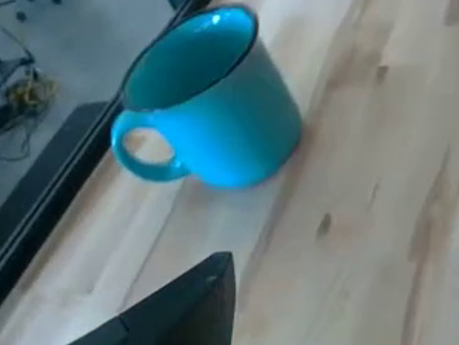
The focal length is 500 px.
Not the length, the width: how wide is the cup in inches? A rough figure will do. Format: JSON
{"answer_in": 5}
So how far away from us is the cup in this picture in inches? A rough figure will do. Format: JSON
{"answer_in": 12}
